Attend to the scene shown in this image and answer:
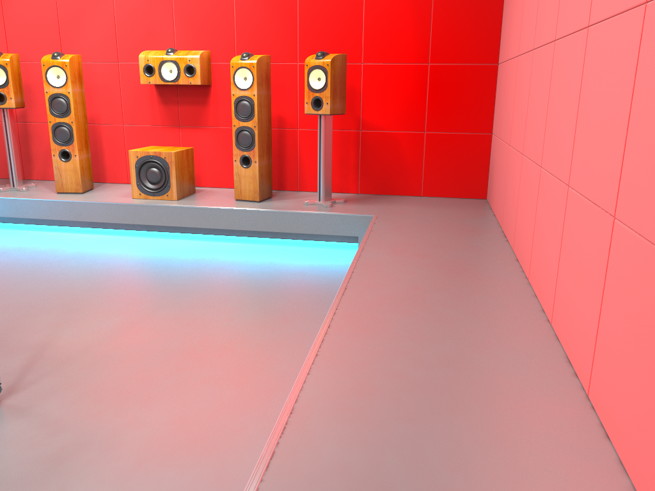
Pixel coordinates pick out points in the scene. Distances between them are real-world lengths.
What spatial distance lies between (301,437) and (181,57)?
3652mm

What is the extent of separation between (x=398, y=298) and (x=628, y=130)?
1.12 m

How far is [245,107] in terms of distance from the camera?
13.1 ft

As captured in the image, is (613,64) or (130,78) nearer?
(613,64)

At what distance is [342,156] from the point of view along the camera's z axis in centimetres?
451

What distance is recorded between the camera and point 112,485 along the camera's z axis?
5.09 ft

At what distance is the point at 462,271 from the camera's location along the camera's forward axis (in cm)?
262

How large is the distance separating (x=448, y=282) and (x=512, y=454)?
1212 millimetres

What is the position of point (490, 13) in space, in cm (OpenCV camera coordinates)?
(116, -166, 406)

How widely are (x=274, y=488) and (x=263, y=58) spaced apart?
337cm

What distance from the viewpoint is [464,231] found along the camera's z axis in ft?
11.1

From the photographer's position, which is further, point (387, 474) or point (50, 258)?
point (50, 258)

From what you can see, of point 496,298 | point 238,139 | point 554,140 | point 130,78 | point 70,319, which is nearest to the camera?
point 554,140

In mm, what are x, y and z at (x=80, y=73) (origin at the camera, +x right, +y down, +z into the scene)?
(-1892, -1322, 4352)

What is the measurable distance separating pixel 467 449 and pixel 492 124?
337cm

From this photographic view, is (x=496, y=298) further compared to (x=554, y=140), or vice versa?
(x=496, y=298)

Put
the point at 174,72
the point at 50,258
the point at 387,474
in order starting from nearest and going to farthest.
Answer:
the point at 387,474
the point at 50,258
the point at 174,72

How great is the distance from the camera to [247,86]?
3.97 meters

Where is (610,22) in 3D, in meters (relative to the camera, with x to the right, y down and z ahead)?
(0.77, -0.61, 1.54)

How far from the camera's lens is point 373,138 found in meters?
4.43

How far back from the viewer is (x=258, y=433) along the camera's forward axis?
1791 millimetres

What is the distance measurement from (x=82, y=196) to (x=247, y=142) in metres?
1.36

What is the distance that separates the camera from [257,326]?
8.55 feet
